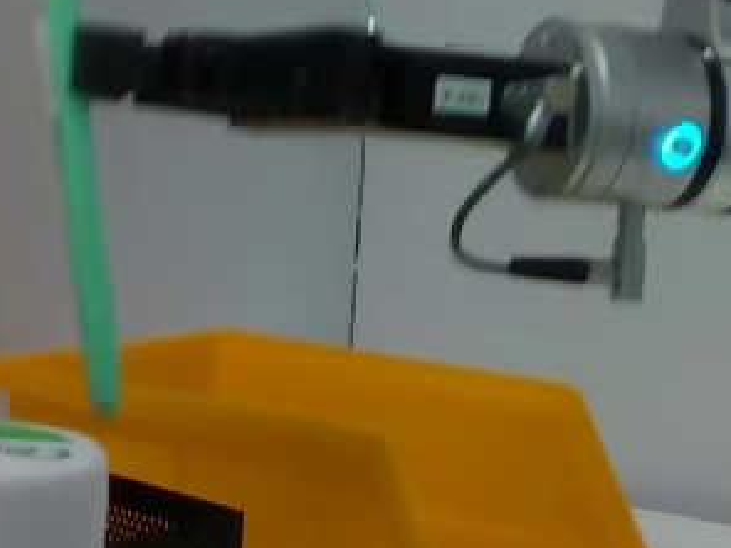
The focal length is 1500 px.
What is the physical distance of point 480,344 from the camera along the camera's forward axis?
3.182ft

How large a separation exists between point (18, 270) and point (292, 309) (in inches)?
9.64

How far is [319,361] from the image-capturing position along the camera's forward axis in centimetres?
65.4

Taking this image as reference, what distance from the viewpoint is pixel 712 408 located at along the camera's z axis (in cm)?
91.4

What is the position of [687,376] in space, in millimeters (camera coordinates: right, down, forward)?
(197, 63, 918)

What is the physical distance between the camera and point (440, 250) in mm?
976

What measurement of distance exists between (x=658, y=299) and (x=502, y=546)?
35.0 centimetres

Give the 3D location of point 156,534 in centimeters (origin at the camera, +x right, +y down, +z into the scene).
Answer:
(-5.4, 6.8, 40.3)

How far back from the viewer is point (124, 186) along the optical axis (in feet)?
2.568

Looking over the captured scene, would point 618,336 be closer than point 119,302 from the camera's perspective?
No

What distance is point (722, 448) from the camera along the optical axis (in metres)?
0.913

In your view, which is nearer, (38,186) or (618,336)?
(38,186)

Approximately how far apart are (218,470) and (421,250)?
1.551ft

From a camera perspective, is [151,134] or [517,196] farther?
[517,196]

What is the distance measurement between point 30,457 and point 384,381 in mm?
465

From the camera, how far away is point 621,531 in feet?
1.922

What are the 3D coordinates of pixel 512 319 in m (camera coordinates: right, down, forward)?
(0.094, 0.029, 0.960)

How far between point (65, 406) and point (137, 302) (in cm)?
24.4

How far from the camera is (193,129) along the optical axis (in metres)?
0.828

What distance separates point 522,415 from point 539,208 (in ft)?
1.185

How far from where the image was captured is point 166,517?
1.460 ft
